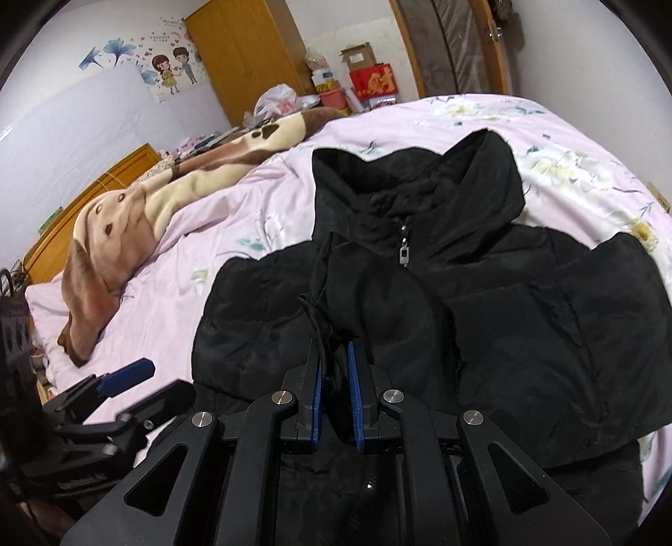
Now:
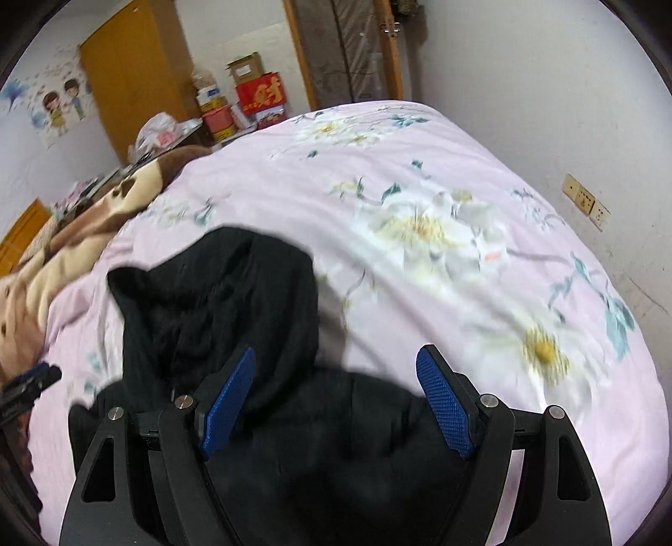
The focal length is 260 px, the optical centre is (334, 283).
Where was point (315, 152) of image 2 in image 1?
[460, 123]
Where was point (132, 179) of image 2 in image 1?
[275, 124]
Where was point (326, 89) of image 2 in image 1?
[434, 85]
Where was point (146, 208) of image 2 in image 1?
[289, 149]
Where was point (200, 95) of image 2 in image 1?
[315, 76]
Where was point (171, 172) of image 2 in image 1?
[313, 126]
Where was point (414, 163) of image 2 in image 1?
[544, 135]
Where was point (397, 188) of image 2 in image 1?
[536, 148]
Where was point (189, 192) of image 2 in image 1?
[341, 139]
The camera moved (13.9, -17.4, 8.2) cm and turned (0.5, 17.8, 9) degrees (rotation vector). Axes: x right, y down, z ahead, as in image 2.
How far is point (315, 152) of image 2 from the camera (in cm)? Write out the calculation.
In image 1: (460, 123)
Lens distortion: too large to triangulate
Depth ≈ 57.6 cm
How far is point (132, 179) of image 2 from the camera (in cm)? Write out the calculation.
In image 1: (275, 124)
Lens distortion: too large to triangulate
Depth ≈ 65.1 cm
